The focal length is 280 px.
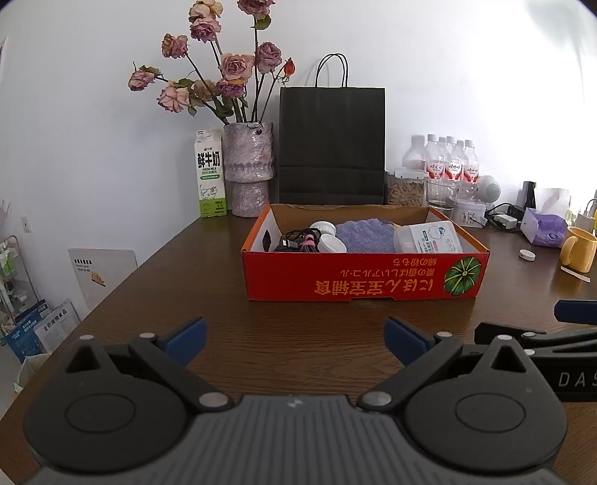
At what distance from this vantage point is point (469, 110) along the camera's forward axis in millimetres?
634

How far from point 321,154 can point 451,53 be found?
1.748 feet

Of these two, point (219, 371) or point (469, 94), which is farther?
point (469, 94)

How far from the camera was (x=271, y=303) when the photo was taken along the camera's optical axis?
35.4cm

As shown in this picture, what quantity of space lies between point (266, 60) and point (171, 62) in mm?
398

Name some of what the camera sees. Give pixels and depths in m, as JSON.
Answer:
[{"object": "white wipes pack", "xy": [429, 237], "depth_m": 0.332}, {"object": "folded purple cloth", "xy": [368, 235], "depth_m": 0.420}, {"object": "dark wooden table", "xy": [187, 269], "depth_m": 0.446}, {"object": "shallow red cardboard box", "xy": [347, 278], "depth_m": 0.332}]

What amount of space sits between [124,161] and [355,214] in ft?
2.571

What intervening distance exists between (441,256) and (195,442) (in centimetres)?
33.6

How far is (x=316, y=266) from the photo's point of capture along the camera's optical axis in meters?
0.326

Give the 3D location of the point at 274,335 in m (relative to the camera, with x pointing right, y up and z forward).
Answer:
(-0.024, -0.094, 0.296)

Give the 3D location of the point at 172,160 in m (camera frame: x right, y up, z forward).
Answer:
(-0.387, 0.279, 0.776)

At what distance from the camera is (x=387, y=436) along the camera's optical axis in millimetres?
45

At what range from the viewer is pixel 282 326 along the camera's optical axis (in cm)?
31.0

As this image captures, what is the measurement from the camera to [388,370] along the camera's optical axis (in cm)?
23.9

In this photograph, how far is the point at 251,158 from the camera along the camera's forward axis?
2.094 feet

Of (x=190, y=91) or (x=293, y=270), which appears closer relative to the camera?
(x=293, y=270)

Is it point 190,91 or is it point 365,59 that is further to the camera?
point 365,59

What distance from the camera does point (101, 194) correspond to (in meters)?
0.839
